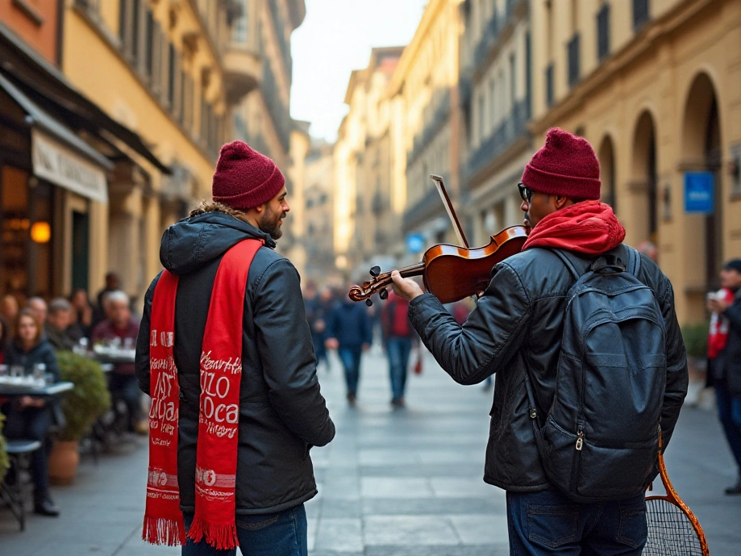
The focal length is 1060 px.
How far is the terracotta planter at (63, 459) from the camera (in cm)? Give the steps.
Endpoints: (63, 440), (63, 484)
Physical size ≈ 37.9 cm
Size in pixels = 484 - 440 = 44 px
Distance from the camera = focal length * physical size / size in pixels = 1060 * 37.9 / 44 = 913.0 cm
